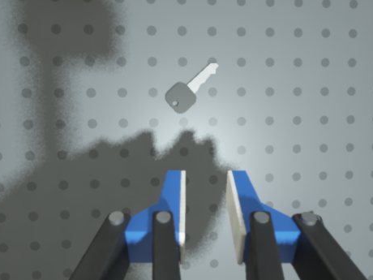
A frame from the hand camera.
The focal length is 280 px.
- Camera distance of the key @ (x=188, y=90)?
- It's roughly 0.198 m from the lens.
- Let me know the depth of point (x=250, y=177).
- 0.210 m or so.
- From this vantage point, how far off is point (x=141, y=251)?
- I'd estimate 0.092 m.
- Camera distance of point (x=203, y=46)?
- It's roughly 0.201 m from the lens.
- Point (x=346, y=238) — depth?
- Close to 0.221 m.
